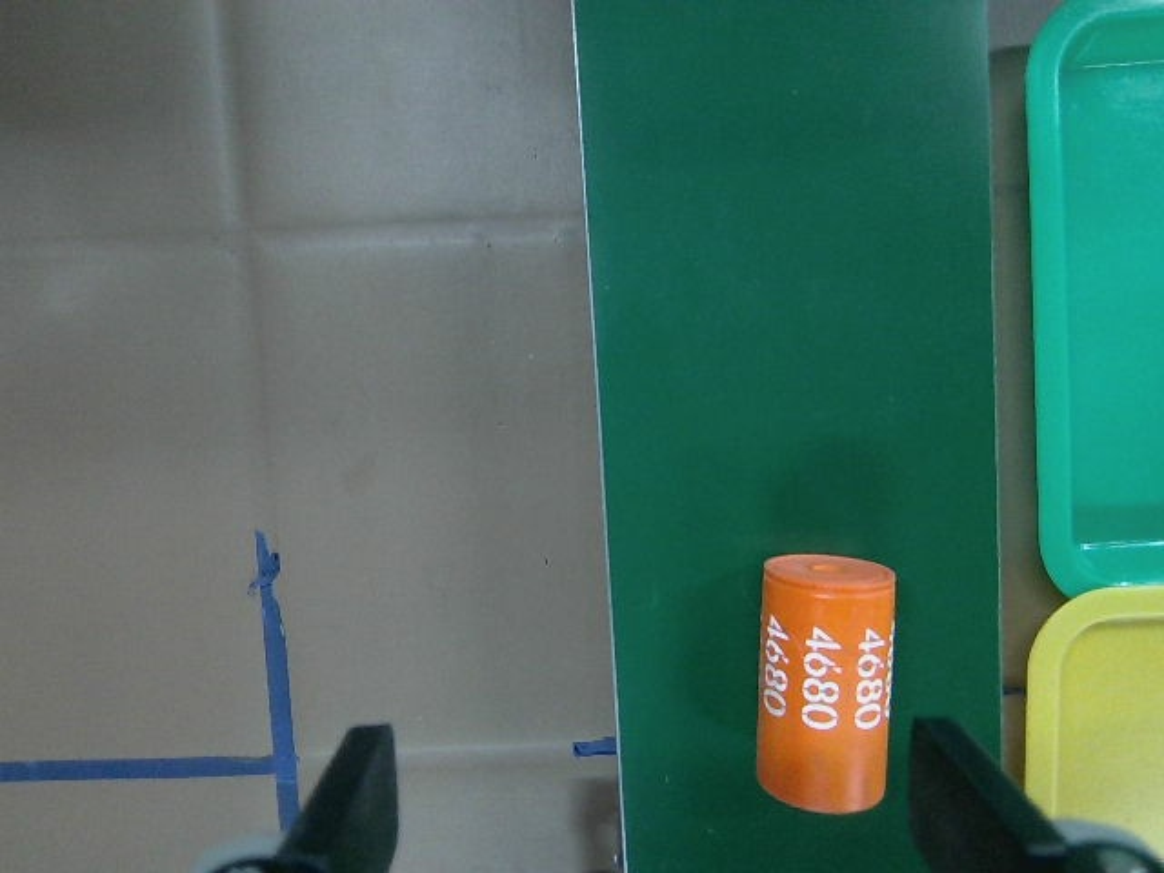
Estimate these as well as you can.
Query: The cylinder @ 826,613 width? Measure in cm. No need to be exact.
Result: Approximately 4 cm.
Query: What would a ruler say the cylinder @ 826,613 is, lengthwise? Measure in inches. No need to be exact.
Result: Approximately 3 in.
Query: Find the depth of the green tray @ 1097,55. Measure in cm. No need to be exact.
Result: Approximately 36 cm.
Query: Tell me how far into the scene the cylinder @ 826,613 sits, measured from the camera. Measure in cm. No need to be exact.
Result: Approximately 27 cm.
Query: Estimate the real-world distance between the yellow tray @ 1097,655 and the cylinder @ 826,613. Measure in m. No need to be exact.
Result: Approximately 0.20 m.
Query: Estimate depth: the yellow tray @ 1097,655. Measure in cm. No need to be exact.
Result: Approximately 39 cm.
